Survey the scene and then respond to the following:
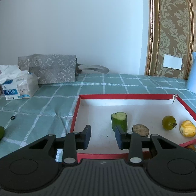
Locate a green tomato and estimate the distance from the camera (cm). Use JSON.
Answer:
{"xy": [169, 122], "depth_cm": 21.7}

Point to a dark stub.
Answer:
(140, 130)

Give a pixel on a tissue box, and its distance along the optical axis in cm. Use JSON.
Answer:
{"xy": [19, 89], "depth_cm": 33.4}

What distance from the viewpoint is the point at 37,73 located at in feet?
1.429

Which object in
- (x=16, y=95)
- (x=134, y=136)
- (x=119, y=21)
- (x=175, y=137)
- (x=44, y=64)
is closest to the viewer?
(x=134, y=136)

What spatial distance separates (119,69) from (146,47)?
9.68 inches

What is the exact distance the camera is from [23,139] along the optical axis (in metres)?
0.200

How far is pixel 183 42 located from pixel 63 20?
84.8 cm

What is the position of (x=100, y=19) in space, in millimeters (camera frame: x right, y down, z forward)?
(7, -505, 605)

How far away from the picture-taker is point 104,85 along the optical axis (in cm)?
46.3

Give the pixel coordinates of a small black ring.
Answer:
(13,118)

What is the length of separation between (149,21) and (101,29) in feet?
1.042

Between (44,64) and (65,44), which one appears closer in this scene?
(44,64)

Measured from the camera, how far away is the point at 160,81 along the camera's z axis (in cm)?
53.7

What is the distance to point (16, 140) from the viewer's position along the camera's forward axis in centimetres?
19.3

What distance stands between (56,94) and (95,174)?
1.211 feet

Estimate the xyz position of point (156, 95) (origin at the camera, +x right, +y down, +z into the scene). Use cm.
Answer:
(18.2, -1.0, 32.4)

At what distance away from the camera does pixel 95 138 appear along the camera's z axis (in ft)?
0.708

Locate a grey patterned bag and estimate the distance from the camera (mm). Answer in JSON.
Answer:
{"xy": [51, 69], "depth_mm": 449}

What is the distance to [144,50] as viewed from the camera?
651mm

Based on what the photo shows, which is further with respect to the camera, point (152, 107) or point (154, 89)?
point (154, 89)

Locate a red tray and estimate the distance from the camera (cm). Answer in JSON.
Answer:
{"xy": [193, 113], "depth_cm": 23.2}

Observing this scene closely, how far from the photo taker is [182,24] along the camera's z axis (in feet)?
1.642
